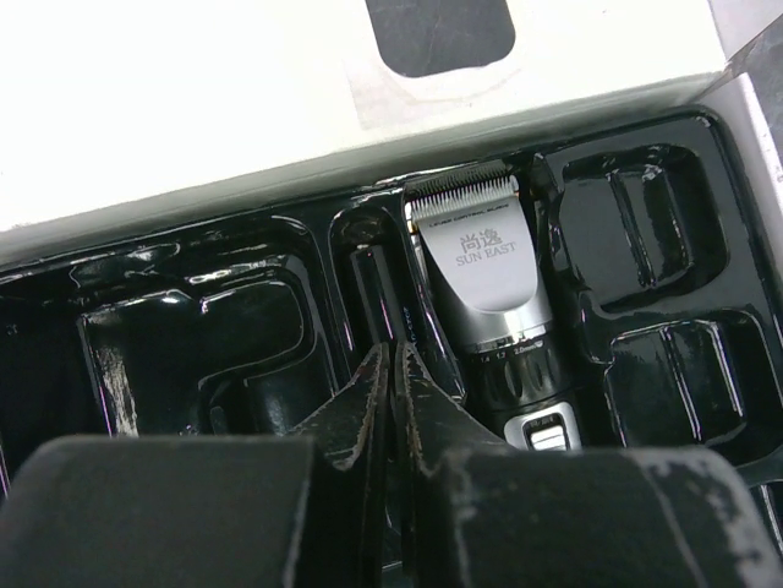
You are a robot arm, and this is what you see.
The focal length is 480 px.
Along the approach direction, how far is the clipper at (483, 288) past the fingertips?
23 mm more.

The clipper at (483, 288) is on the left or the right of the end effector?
That's right.

